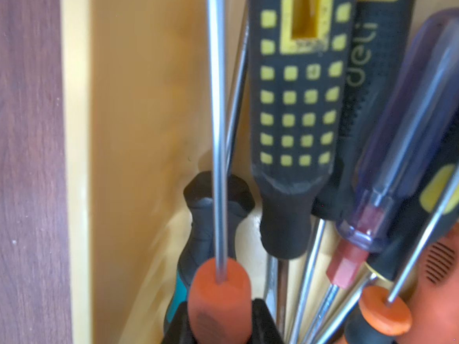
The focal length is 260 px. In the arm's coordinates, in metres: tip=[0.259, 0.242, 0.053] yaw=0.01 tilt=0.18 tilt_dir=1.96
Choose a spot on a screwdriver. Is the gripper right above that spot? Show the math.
Screwdriver: pixel (219, 286)
Spot straight below the gripper: (225, 318)
Offset right in the picture ≈ -0.001 m
Offset up in the picture ≈ 0.025 m
Picture right, in the arm's axes = (cos(yaw), sin(yaw)) = (cos(0.01), sin(0.01)) = (1.000, 0.010)
Picture up, in the arm's axes = (-sin(yaw), cos(yaw)) = (-0.010, 1.000)
Move = offset right × picture right + offset up × picture up = -0.001 × (1.000, 0.010) + 0.025 × (-0.010, 1.000) = (-0.001, 0.025) m
Goal = tip + move = (0.259, 0.242) + (-0.001, 0.025) = (0.258, 0.267) m
Length of the move = √((-0.001)² + 0.025²) = 0.025 m
Lined up (within 0.02 m)? 0.025 ≥ 0.02, so no
